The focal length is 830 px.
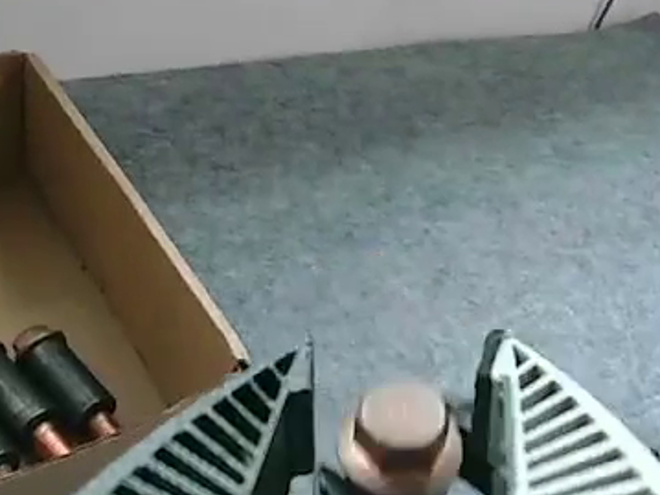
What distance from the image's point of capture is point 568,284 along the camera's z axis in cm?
36.1

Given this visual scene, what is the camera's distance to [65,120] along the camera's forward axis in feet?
0.913

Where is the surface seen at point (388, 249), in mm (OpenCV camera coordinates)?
(25, 1, 347)

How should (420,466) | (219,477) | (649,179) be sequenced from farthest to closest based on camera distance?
(649,179)
(420,466)
(219,477)

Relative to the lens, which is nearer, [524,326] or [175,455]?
[175,455]

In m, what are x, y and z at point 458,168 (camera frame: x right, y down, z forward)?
(0.062, -0.038, 0.402)

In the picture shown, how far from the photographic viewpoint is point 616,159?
44.6 centimetres

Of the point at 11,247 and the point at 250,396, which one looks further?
the point at 11,247

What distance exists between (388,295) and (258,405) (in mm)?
221

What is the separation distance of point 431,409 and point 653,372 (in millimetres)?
234

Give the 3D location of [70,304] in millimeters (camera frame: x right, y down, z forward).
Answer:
(-93, 20, 303)

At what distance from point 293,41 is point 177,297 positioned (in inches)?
8.78

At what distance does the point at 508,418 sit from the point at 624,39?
20.43 inches

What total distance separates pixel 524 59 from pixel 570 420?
17.04 inches

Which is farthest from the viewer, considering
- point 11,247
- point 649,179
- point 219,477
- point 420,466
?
point 649,179

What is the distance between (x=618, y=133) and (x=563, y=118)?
0.034 m

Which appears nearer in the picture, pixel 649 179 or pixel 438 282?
pixel 438 282

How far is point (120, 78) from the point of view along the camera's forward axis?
0.387 m

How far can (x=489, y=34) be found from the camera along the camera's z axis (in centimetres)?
50.5

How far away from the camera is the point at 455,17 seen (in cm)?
48.2

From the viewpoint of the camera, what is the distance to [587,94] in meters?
0.487

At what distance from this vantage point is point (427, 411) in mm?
130

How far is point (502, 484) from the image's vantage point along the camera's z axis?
0.304ft
